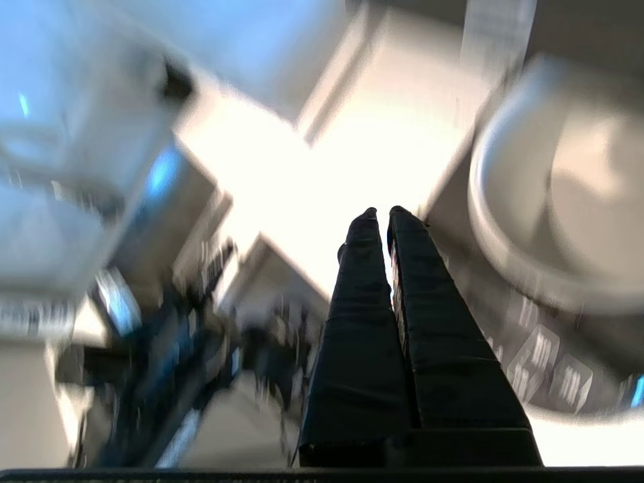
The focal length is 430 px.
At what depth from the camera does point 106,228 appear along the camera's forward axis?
1.172 m

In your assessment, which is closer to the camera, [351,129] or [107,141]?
[351,129]

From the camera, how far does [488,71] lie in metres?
0.558

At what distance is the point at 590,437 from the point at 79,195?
117.0 cm

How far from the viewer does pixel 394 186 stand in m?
0.621

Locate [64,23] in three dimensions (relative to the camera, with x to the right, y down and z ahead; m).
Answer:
(-0.493, -0.417, 0.859)

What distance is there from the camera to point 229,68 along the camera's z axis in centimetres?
64.3

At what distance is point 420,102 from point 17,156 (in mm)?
900

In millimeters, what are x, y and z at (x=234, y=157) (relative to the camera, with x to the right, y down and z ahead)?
(-176, -168, 887)

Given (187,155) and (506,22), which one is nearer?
(506,22)

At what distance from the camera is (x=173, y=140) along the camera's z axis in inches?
42.33

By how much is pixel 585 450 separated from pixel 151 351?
0.491 m

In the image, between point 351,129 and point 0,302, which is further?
point 0,302

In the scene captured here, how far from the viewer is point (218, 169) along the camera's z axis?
918 millimetres

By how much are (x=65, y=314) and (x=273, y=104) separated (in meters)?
0.883

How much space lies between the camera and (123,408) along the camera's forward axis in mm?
530

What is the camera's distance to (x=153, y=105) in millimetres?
1047

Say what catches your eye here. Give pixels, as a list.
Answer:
- pot (628,182)
